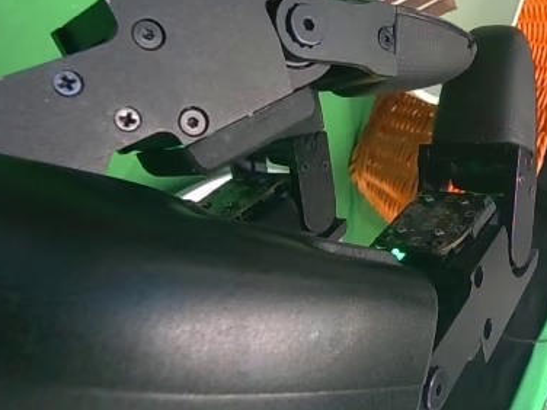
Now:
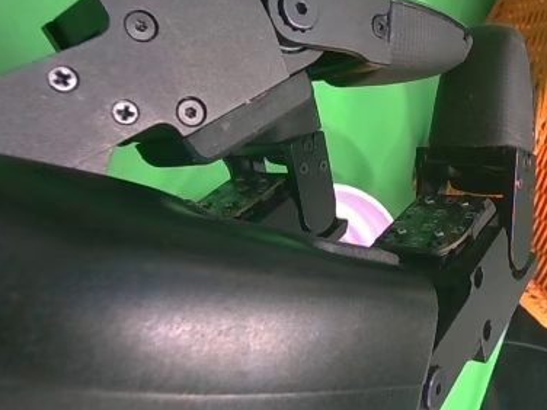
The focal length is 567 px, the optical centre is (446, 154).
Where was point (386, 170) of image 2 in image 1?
hidden
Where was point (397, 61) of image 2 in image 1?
on the gripper
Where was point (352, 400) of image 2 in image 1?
on the gripper
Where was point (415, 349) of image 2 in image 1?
on the gripper
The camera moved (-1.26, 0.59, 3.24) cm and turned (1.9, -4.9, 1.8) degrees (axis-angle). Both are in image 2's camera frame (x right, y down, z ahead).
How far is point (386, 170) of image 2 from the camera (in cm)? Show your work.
Same point in image 1: hidden, so can't triangulate
Estimated depth ≈ 33.6 cm
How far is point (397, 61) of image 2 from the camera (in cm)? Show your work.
Same point in image 1: it moves with the camera, so can't triangulate
Estimated depth ≈ 10.5 cm
